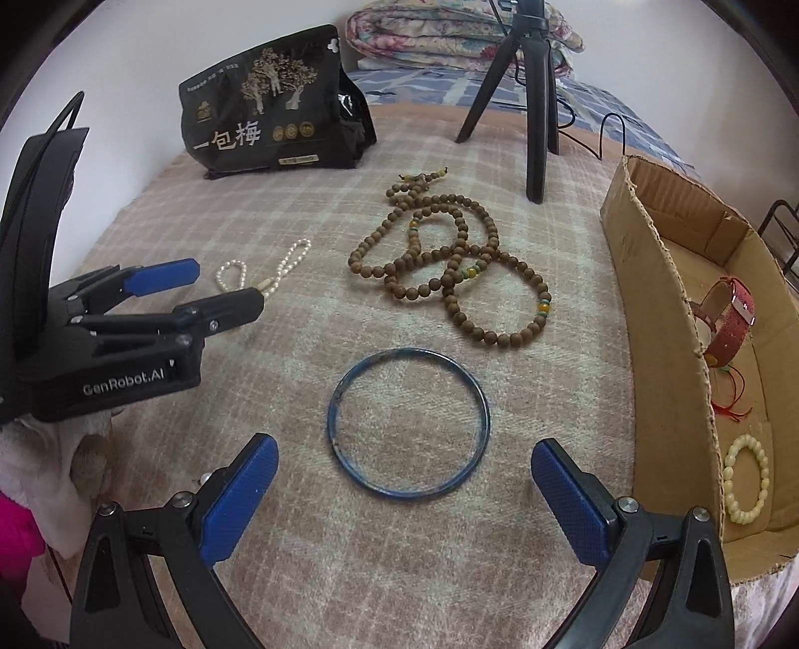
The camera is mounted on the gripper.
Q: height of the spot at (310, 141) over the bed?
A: Its height is 3.1 centimeters.
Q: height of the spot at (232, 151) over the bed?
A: Its height is 3.1 centimeters.
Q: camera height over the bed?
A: The camera is at 13.0 centimeters.
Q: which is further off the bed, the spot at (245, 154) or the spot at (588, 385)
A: The spot at (245, 154) is higher.
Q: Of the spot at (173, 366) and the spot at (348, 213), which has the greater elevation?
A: The spot at (173, 366) is higher.
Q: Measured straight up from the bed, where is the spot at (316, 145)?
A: Its height is 2.7 centimeters.
